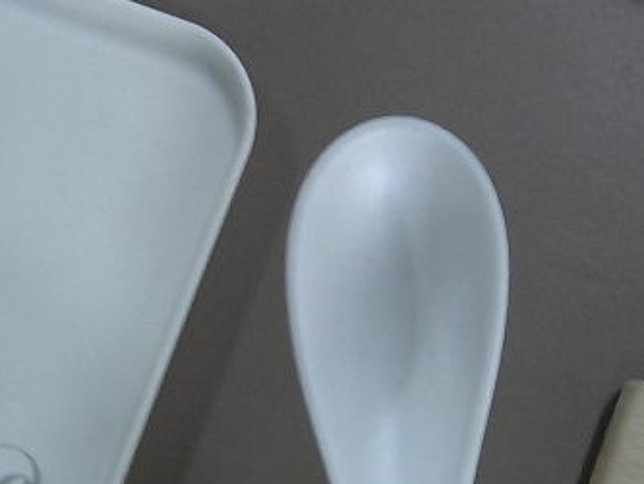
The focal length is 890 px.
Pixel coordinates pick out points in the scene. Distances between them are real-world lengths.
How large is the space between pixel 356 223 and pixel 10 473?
176mm

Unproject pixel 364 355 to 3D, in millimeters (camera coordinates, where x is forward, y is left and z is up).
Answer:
(176, -8, -22)

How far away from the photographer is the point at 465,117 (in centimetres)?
31.4

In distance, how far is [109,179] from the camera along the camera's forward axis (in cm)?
31.5

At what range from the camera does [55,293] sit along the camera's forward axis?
31.0 cm

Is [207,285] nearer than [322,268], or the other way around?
[322,268]

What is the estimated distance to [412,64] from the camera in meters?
0.318

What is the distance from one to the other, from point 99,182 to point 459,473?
0.642 ft

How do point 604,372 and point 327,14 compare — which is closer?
point 604,372

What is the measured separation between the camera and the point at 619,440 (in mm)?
282

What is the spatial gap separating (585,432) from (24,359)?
0.632 ft

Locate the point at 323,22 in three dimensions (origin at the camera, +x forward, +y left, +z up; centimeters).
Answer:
(32.1, -0.1, 7.7)

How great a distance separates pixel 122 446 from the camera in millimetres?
300

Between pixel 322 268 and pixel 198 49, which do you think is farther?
pixel 198 49

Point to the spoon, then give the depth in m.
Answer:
(399, 403), 0.169 m

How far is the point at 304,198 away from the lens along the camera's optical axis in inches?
7.81

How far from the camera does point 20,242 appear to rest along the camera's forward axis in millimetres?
314

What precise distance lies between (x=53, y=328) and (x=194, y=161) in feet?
0.247
